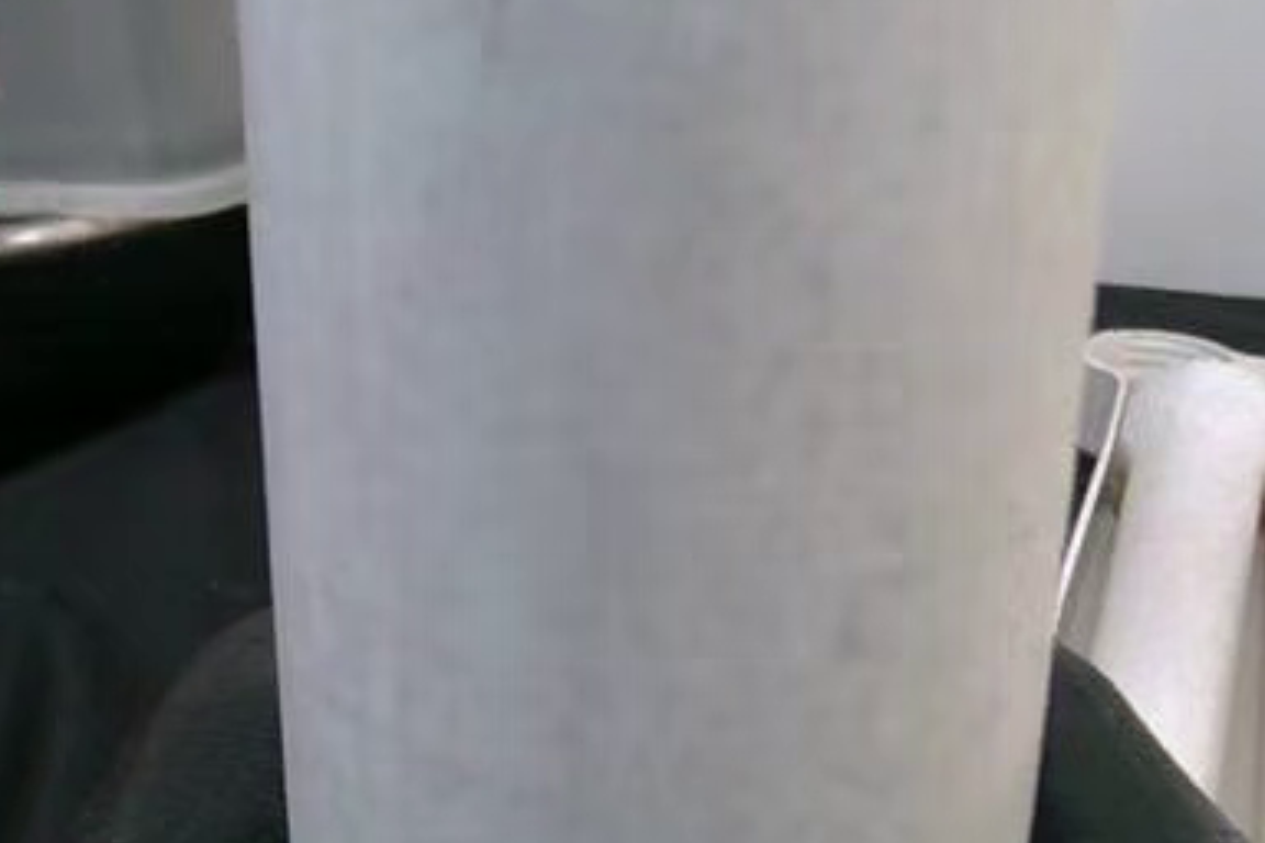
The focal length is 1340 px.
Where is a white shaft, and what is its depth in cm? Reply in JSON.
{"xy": [683, 37], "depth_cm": 4.9}
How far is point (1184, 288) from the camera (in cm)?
58.3
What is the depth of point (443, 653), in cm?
5.3
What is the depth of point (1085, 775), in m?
0.07
